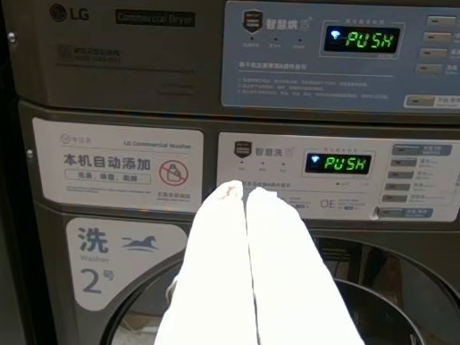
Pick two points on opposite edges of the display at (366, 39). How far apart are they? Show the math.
Actual span ≈ 7.0 cm
Edge pixels: (325, 38), (399, 41)
Span in the image = √((399 - 325)² + (41 - 38)²) = 74 px
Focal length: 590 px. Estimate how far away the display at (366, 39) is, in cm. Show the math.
Distance = focal length · actual span / span in the image = 590 · 7.0 / 74 = 55.8 cm
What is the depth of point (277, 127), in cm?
61.8
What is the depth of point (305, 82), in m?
0.59
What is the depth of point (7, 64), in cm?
68.8
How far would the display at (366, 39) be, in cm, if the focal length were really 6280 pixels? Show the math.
Distance = focal length · actual span / span in the image = 6280 · 7.0 / 74 = 594.1 cm
